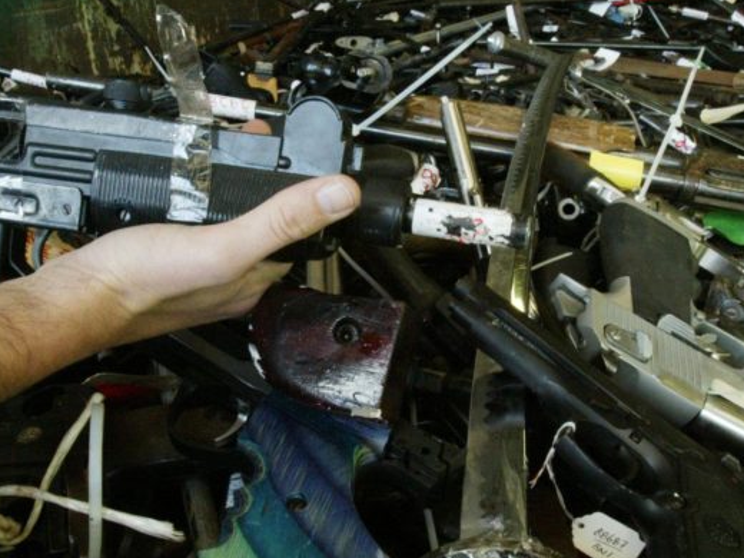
<question>The white zip tie at x=671, y=126 and the rifle at x=87, y=169: distance?</question>
<answer>534 mm</answer>
